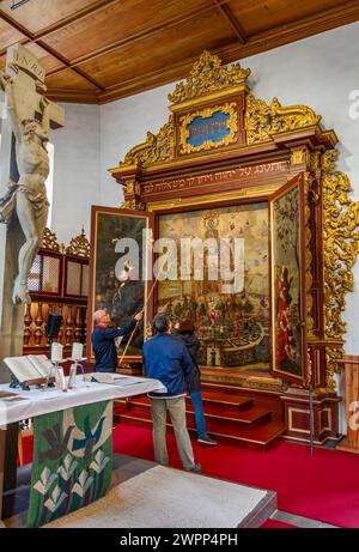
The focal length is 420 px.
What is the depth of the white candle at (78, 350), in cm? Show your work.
Opposite edges: (78, 342), (77, 361)
Actual span: about 15.1 cm
Apparent span = sqrt((78 - 77)^2 + (361 - 342)^2) = 19 px
Depth = focal length * actual span / apparent span = 420 * 15.1 / 19 = 333.8 cm
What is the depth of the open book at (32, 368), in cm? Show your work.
Opposite edges: (10, 372), (53, 367)
Actual span: about 34.5 cm
Apparent span = sqrt((53 - 10)^2 + (372 - 367)^2) = 43 px
Depth = focal length * actual span / apparent span = 420 * 34.5 / 43 = 337.0 cm
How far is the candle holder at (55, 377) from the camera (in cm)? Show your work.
Opposite edges: (48, 360), (66, 390)
Actual span: about 28.0 cm
Apparent span = sqrt((66 - 48)^2 + (390 - 360)^2) = 35 px
Depth = focal length * actual span / apparent span = 420 * 28.0 / 35 = 336.0 cm
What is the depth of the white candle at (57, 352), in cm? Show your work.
Opposite edges: (57, 342), (56, 363)
Actual span: about 16.2 cm
Apparent span = sqrt((57 - 56)^2 + (363 - 342)^2) = 21 px
Depth = focal length * actual span / apparent span = 420 * 16.2 / 21 = 324.0 cm
